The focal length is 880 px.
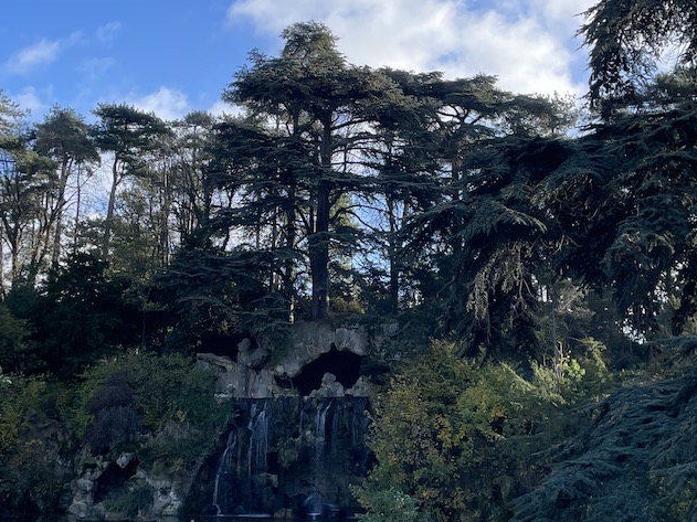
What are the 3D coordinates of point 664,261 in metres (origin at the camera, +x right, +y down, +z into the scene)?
(3.45, 0.00, 9.49)

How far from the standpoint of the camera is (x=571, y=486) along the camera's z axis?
886cm

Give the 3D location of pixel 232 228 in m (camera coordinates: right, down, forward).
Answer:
(-4.61, -1.29, 35.36)

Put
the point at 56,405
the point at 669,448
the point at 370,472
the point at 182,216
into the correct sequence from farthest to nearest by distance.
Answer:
1. the point at 182,216
2. the point at 56,405
3. the point at 370,472
4. the point at 669,448

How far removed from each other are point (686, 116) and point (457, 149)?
22764mm

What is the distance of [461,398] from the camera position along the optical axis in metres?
26.3

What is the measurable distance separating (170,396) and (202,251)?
5.37 metres

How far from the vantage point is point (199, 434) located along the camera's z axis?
103ft

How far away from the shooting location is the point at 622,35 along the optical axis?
10359 mm

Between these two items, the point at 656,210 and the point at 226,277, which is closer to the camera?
the point at 656,210

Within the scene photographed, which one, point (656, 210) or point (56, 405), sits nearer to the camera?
point (656, 210)

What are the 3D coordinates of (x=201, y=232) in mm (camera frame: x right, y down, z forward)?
(-5595, -1108, 33899)

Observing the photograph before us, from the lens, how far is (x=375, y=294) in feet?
110

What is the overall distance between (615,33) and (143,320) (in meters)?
29.2

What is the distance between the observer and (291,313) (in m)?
32.8

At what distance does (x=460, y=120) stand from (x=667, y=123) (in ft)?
82.2

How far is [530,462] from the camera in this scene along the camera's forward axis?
24.0m

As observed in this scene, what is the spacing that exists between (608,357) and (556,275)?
20.8 m

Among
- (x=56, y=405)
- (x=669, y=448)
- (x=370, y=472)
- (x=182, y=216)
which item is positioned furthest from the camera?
(x=182, y=216)

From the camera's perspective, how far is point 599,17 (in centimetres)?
996

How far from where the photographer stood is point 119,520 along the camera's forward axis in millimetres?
29709

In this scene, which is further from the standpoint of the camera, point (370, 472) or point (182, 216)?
point (182, 216)

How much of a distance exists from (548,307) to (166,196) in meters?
21.3
